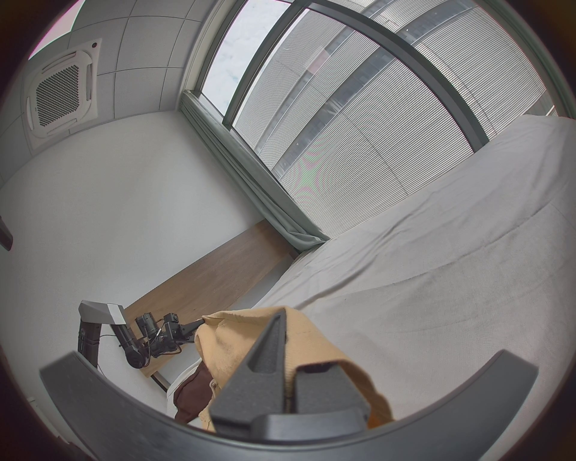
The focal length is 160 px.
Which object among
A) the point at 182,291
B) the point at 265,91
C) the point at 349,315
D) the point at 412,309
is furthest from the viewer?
the point at 265,91

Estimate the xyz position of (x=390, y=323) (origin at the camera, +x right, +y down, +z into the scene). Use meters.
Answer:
(0.207, 0.183, 0.248)

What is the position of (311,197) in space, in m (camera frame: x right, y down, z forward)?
(0.201, -0.276, 1.234)

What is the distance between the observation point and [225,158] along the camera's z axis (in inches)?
53.85

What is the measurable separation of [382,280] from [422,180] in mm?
802

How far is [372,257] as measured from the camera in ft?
1.72

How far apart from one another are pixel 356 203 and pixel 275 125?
3.043ft

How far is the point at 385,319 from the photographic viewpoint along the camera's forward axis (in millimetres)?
265

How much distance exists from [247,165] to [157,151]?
3.072ft

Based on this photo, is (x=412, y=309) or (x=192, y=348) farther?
(x=192, y=348)

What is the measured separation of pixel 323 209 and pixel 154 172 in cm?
149.4

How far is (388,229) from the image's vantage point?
623mm

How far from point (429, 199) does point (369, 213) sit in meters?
0.49

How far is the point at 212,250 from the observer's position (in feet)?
3.60

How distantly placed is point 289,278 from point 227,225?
0.67 metres

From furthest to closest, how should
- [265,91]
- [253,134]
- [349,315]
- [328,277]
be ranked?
[253,134]
[265,91]
[328,277]
[349,315]

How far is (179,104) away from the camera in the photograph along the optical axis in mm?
1417

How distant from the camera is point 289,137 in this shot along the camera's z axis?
1.14 meters

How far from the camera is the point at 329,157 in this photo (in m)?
1.03

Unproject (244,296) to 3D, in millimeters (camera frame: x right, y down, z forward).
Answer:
(-300, 464, 1040)

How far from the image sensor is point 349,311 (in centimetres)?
36.8

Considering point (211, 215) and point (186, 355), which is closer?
point (186, 355)

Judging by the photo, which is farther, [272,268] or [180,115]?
[180,115]
